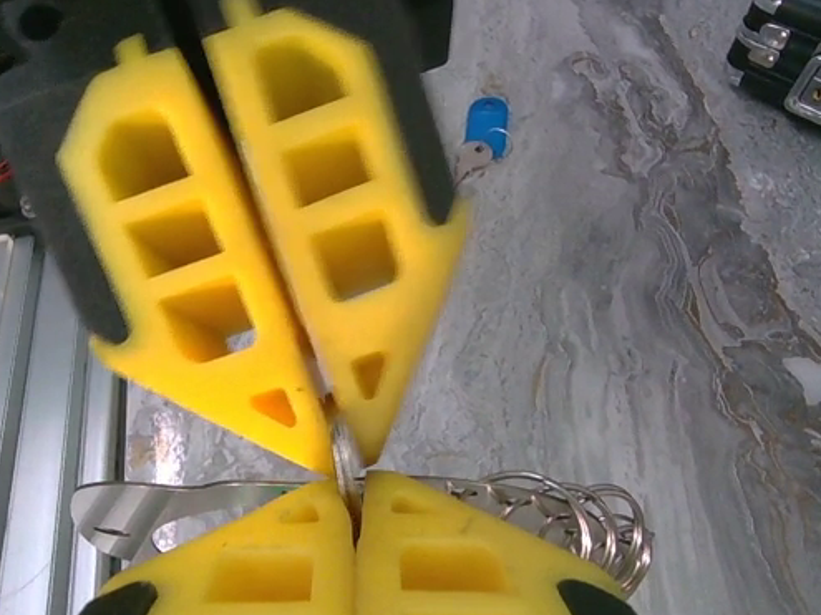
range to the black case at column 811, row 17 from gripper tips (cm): 34.3
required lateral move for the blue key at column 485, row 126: right
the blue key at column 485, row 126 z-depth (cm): 36.1
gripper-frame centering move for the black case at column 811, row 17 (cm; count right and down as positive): [22.1, -4.9]
